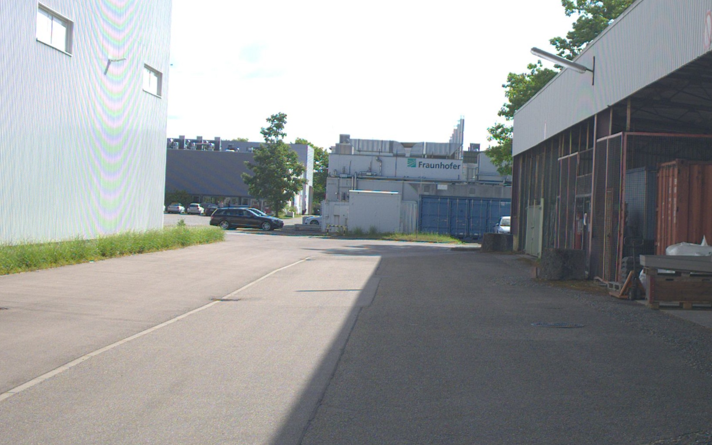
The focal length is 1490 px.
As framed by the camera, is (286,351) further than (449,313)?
No

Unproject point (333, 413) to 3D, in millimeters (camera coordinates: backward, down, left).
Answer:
(-11291, 1439, 170)

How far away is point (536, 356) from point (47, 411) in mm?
6320

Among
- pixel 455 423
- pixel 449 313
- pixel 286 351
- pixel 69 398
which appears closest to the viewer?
pixel 455 423

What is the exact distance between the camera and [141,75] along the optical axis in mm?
52675

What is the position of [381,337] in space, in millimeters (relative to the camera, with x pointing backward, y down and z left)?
(-17811, 1374, -305)

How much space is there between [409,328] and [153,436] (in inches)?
367

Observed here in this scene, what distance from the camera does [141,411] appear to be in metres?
11.4

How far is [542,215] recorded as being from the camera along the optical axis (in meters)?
55.2

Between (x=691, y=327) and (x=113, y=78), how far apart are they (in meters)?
30.7

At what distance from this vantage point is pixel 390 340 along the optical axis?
693 inches

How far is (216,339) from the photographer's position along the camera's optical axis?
57.8 feet

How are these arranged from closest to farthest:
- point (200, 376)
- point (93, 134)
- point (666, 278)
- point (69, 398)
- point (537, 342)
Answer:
point (69, 398) < point (200, 376) < point (537, 342) < point (666, 278) < point (93, 134)

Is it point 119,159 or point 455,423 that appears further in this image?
point 119,159

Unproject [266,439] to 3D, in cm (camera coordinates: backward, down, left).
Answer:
(-989, 143, 59)

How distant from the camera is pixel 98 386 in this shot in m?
12.9

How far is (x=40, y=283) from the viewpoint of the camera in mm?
26403

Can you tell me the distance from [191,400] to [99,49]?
35.1 metres

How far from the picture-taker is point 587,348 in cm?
1700

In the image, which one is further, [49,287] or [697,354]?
[49,287]

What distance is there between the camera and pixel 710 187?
28.1m

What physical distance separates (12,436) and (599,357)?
7.68m

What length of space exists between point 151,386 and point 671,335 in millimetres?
8533
